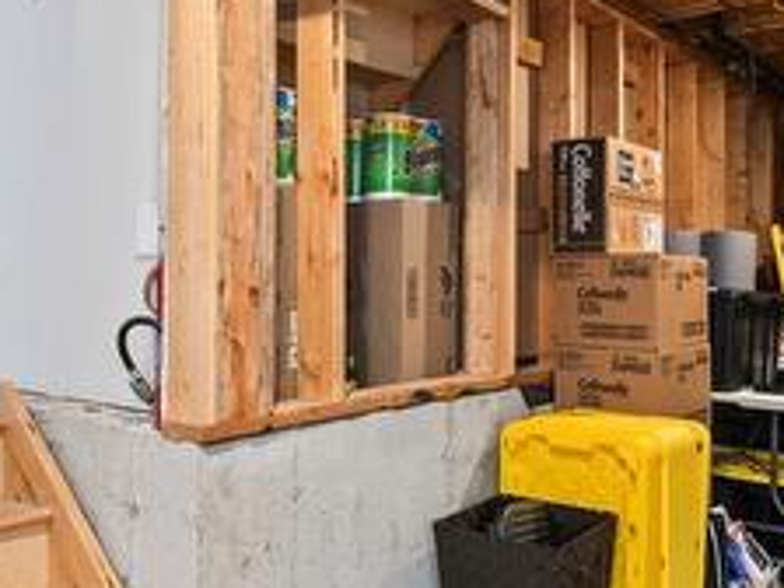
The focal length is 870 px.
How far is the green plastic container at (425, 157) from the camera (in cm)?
267.8
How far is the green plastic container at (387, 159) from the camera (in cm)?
258.0
